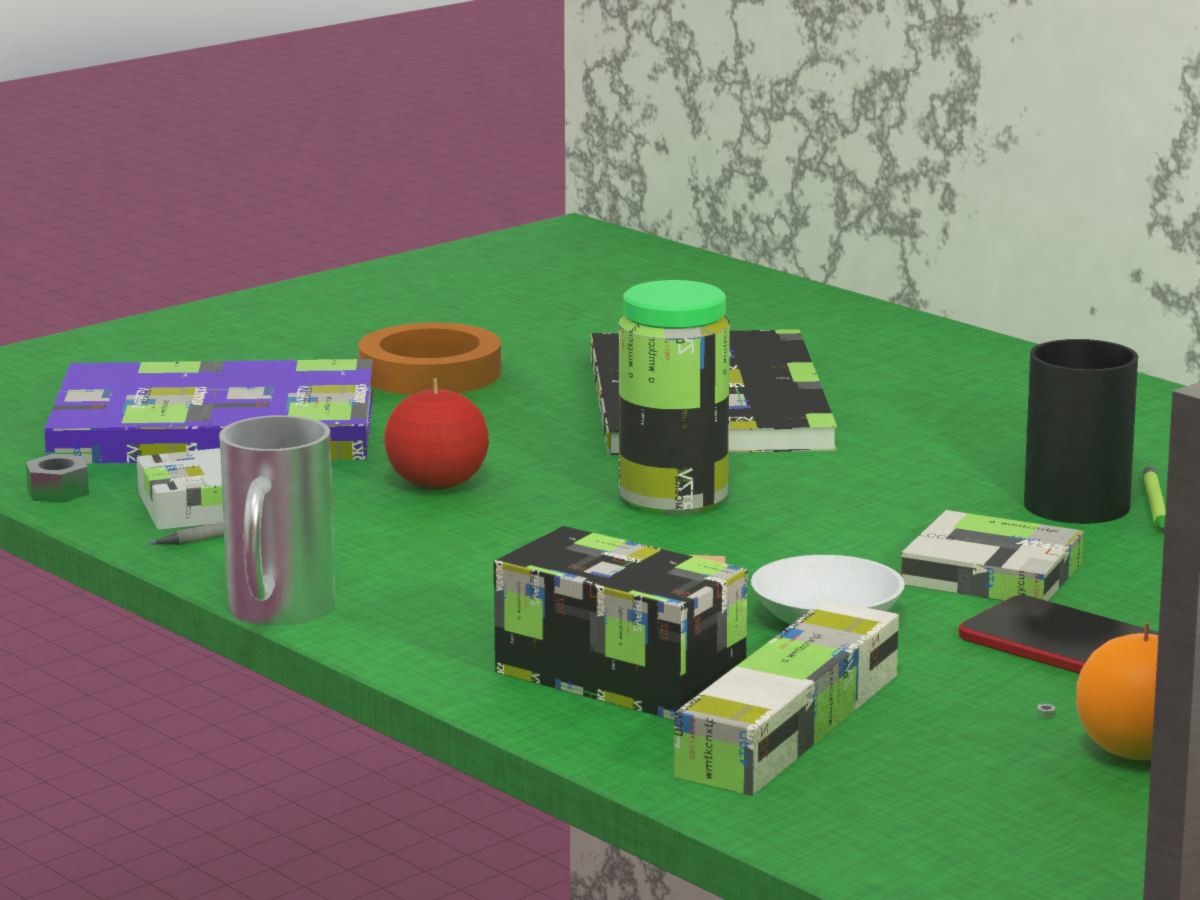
### I want to know how far the spot at pixel (x=122, y=199) is from the camera. (in m)
5.98 m

### Which is nearer to the camera, would you say: the box at pixel (x=785, y=697) or the nut at pixel (x=57, y=478)?
the box

### The spot at pixel (x=1118, y=454) vs the spot at pixel (x=894, y=792): is the first one farther from the camera?
yes

### how far between the box at pixel (x=785, y=697) and the spot at pixel (x=1118, y=454)
(in m)
0.45 m

### How far is the book at pixel (x=203, y=404) from the nut at pixel (x=57, y=478) (m)?
0.16 m

### what is distance of the book at pixel (x=203, y=404) to the camera
(in m)
2.29 m

### The spot at pixel (x=1039, y=369) to the spot at pixel (x=338, y=338), how far (m)?
0.65 m

### I want the one farther from the camera, the spot at pixel (x=1039, y=369) or the spot at pixel (x=338, y=338).
the spot at pixel (x=338, y=338)

